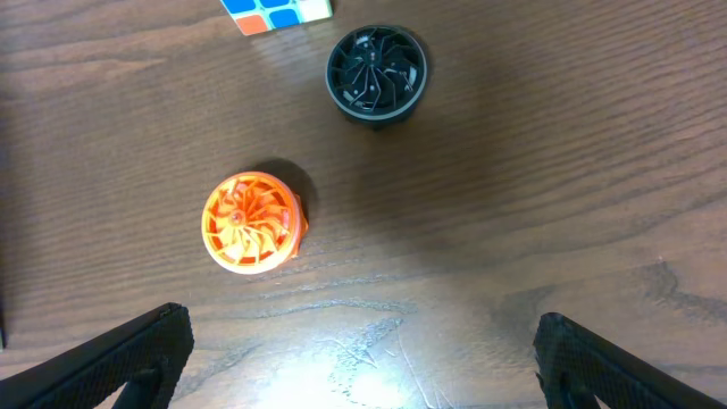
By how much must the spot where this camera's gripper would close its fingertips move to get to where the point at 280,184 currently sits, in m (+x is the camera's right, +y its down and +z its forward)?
(-0.040, -0.044, 0.092)

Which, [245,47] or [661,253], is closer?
[661,253]

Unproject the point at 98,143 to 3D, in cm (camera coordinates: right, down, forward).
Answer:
(-16.4, -3.7, 22.8)

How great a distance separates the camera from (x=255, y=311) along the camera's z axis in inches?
7.98

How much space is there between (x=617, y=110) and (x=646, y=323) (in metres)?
0.108

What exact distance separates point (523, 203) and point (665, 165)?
0.073 meters

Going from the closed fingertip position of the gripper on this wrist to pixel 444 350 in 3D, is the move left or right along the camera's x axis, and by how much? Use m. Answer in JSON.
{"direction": "right", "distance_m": 0.044}

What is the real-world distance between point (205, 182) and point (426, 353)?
15.6cm

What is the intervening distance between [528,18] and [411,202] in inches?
4.83

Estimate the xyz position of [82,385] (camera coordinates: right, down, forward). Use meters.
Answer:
(-0.048, 0.032, 0.063)

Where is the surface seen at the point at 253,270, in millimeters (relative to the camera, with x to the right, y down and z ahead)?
(-52, 34, 181)

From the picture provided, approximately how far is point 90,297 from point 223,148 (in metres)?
0.118

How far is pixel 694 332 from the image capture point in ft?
0.573

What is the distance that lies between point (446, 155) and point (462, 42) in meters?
0.066

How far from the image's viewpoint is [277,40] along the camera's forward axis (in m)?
0.222

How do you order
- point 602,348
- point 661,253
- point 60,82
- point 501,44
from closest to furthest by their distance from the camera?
point 602,348, point 661,253, point 501,44, point 60,82

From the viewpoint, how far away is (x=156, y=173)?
221 millimetres

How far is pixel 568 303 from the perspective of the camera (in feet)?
0.602

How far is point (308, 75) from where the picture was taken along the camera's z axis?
21.7cm

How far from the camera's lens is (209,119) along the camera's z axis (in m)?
0.221

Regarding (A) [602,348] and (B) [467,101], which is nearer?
(A) [602,348]

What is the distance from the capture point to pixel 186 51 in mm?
229

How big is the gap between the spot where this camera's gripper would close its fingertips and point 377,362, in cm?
10.8

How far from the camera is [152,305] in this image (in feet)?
0.690

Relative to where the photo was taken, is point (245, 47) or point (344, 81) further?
point (245, 47)

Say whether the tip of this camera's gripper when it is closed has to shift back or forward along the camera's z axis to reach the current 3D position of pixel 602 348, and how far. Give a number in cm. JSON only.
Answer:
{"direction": "back", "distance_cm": 2.3}

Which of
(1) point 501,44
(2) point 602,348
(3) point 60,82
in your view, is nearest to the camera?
(2) point 602,348
